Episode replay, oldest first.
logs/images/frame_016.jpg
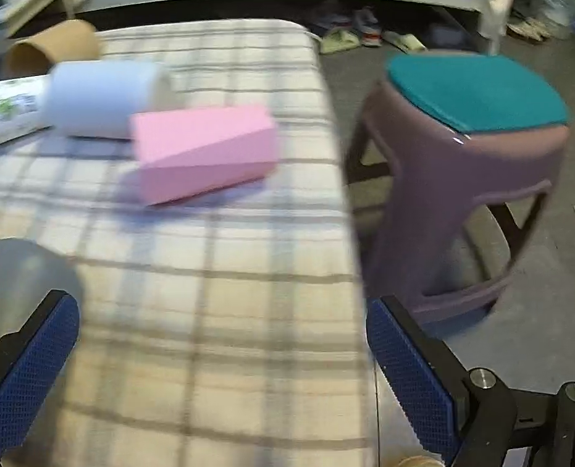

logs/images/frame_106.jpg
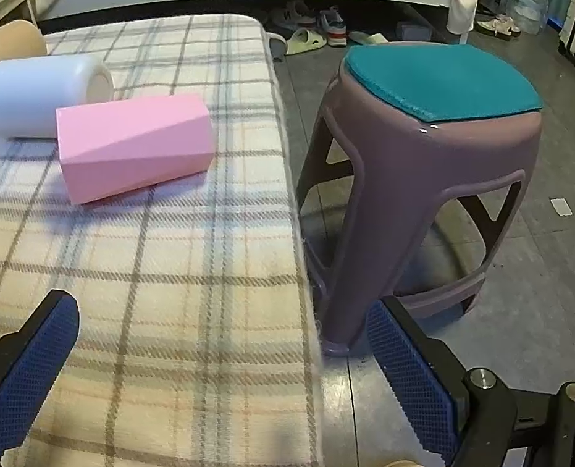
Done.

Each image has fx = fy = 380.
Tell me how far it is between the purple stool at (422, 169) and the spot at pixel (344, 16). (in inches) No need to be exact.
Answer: 56
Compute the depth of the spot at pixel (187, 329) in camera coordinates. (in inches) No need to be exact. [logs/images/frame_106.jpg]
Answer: 7
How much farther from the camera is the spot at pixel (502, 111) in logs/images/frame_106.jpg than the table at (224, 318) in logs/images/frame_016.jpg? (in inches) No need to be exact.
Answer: 8
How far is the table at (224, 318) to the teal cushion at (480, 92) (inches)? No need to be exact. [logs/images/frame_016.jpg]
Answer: 18
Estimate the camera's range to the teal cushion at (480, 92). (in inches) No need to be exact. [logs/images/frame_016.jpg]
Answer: 18
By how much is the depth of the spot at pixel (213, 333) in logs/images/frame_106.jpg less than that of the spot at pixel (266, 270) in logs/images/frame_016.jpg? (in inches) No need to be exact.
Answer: 2
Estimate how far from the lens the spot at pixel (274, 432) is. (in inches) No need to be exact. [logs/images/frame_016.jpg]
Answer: 7
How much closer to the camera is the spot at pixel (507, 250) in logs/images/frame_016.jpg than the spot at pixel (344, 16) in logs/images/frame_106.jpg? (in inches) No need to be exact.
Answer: 26
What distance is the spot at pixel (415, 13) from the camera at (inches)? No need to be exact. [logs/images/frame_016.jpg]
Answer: 63
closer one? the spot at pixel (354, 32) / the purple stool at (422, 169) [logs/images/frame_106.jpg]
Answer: purple stool at (422, 169)
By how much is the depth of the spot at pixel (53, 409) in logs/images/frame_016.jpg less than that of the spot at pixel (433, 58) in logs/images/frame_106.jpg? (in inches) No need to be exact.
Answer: 13
